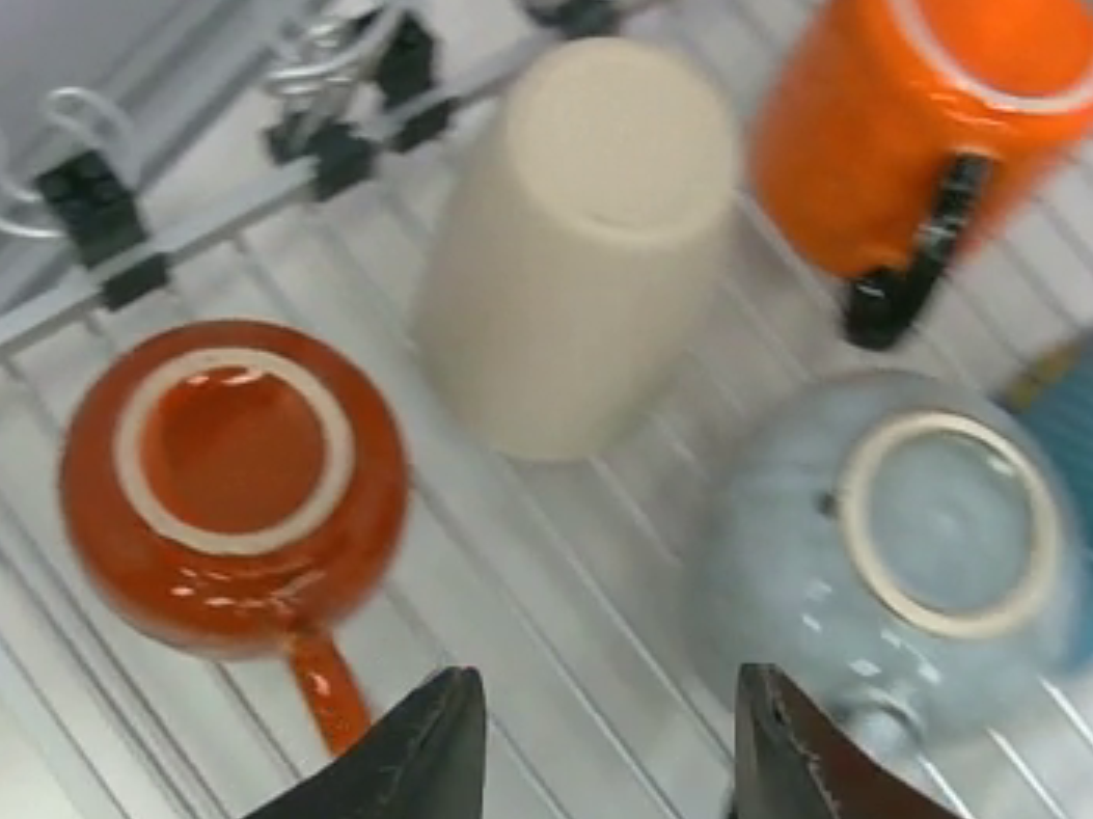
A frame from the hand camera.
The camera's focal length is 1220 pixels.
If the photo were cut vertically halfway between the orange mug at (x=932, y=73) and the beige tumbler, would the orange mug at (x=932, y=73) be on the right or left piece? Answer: right
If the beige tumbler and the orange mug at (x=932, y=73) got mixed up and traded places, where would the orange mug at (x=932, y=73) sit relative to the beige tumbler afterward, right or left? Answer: left
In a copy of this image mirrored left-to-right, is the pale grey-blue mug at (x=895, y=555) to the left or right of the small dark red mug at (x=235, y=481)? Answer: left
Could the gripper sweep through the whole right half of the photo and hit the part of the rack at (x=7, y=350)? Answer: no
